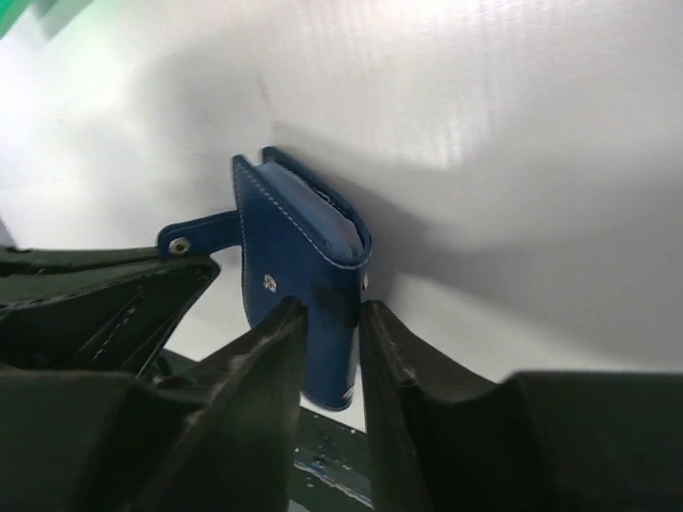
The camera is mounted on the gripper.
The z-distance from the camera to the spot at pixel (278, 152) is 17.0 centimetres.
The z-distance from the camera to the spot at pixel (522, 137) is 11.5 centimetres.
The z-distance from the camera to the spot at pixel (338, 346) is 14.7 centimetres.
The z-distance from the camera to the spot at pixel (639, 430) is 2.9 centimetres.
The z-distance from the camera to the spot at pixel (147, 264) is 18.3 centimetres.
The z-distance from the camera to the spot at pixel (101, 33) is 20.6 centimetres.
